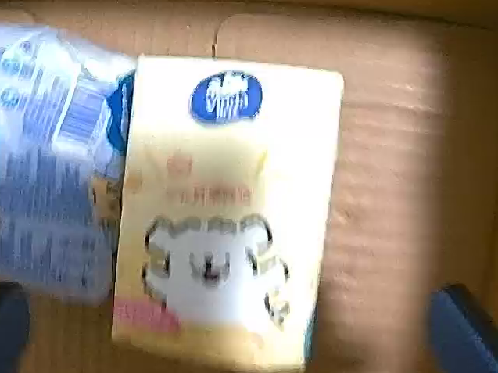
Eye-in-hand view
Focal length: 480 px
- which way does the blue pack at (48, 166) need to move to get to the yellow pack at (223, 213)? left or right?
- right
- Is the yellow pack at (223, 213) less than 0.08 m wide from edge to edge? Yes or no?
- yes
